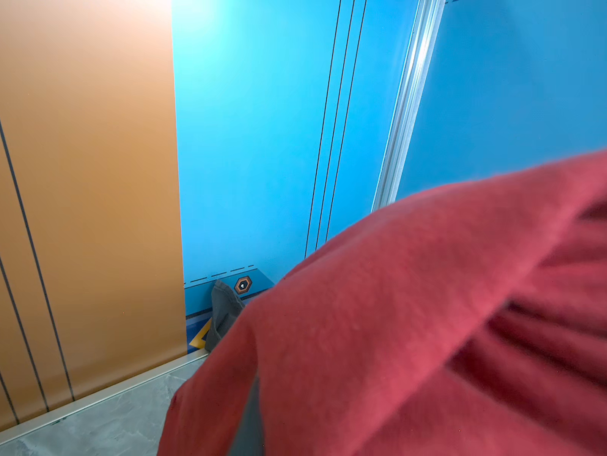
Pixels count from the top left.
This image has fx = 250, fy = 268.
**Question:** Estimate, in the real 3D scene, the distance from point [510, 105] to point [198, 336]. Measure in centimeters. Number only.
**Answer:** 78.7

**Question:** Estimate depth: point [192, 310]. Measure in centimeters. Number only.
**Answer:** 52.9

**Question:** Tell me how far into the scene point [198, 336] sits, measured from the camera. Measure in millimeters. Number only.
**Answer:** 561

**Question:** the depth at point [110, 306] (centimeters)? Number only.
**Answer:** 42.1

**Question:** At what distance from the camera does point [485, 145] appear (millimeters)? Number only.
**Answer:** 578

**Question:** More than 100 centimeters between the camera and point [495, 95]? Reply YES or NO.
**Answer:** NO

